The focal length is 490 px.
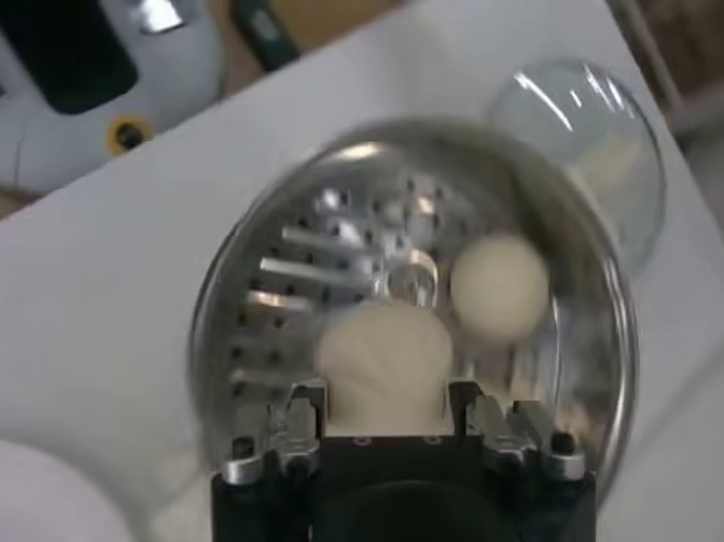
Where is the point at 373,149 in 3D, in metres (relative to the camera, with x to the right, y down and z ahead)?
(0.008, -0.081, 0.327)

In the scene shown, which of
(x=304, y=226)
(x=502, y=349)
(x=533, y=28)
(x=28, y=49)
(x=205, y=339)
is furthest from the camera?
(x=28, y=49)

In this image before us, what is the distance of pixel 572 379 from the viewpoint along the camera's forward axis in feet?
1.24

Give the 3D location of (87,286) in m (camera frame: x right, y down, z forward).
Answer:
(-0.238, 0.014, 0.420)

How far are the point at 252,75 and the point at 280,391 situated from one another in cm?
107.3

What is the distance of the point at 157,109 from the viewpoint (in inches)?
36.22

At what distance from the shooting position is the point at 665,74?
61.40 inches

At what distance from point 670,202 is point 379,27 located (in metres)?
0.45

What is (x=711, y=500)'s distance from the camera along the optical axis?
0.51 meters

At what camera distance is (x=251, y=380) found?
12.45 inches

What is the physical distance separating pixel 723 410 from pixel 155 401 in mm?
659

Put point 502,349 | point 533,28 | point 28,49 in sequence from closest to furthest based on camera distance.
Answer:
point 502,349 → point 533,28 → point 28,49

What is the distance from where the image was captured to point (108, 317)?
424 mm

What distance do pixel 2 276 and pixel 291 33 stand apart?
3.487ft

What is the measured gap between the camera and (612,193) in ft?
2.03

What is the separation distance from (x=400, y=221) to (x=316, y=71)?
0.23 m

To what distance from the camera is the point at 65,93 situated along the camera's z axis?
859 millimetres

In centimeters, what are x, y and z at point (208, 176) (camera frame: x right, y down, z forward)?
(-14.5, -9.0, 46.2)

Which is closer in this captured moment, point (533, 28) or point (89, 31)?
point (533, 28)

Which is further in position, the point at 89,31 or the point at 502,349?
the point at 89,31

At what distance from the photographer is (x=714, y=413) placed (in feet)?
1.96

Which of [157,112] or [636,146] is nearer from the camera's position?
[636,146]

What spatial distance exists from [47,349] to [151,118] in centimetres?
63.6
